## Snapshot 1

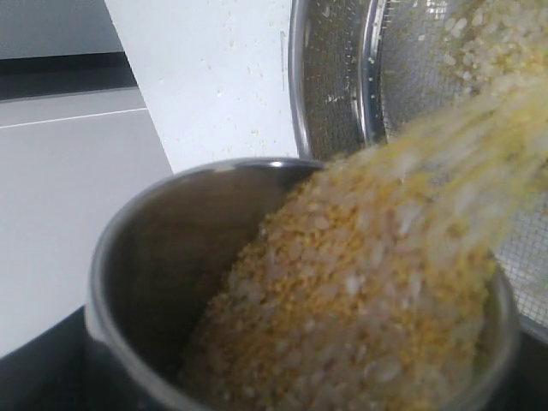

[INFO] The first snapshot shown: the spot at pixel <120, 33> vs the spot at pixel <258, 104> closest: spot at pixel <258, 104>
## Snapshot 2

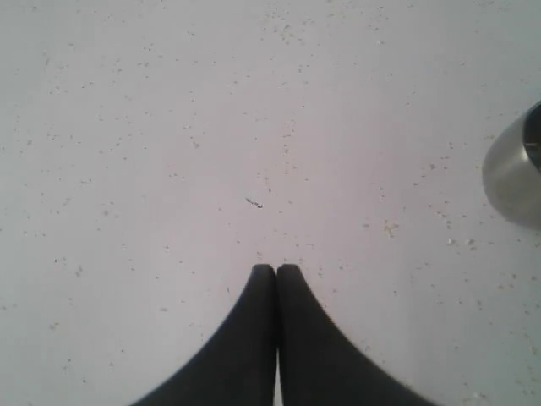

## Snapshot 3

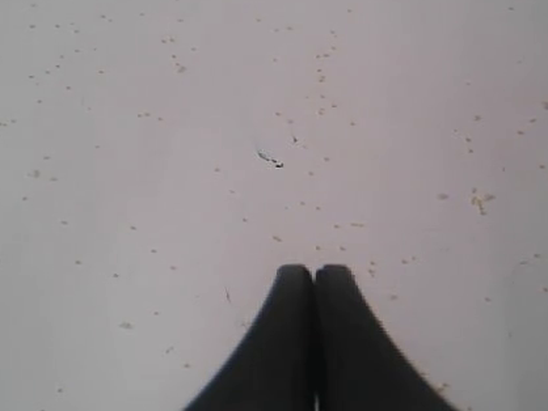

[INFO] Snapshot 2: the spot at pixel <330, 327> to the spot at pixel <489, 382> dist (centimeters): 24.9
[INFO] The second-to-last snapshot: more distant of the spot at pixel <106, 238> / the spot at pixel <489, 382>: spot at pixel <106, 238>
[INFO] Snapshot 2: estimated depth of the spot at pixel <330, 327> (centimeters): 8.4
